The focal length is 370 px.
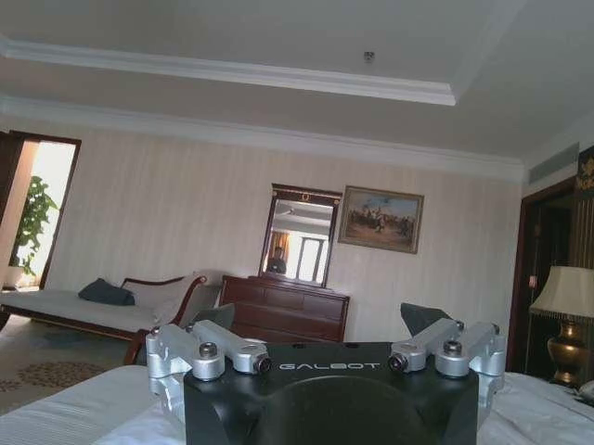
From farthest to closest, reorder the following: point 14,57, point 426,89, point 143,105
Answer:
point 143,105
point 14,57
point 426,89

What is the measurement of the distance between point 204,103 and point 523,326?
3.608m

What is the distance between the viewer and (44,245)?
4.294 meters

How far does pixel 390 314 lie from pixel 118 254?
288.2 centimetres

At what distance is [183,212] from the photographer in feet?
12.782

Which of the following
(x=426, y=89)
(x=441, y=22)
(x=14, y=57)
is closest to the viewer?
(x=441, y=22)

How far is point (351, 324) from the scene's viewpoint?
3.576m

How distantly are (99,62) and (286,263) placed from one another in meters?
2.446

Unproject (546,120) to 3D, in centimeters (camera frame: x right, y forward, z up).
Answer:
(193.1, 283.5, 83.8)

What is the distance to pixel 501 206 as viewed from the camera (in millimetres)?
3592

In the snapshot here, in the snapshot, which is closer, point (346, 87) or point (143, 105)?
point (346, 87)

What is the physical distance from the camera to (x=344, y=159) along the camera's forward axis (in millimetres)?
3810

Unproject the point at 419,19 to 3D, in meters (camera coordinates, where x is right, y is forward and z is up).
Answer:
(0.714, 2.153, 1.240)

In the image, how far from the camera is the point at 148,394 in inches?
53.82

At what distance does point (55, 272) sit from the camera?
392.2 centimetres

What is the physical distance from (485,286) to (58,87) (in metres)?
4.710

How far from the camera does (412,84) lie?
9.247 ft

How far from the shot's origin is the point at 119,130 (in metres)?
4.095

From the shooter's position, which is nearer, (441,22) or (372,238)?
(441,22)

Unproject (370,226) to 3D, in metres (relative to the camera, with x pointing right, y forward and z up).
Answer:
(0.725, 3.680, 0.015)

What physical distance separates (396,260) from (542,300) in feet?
4.766

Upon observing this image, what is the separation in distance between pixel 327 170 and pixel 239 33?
1623 millimetres
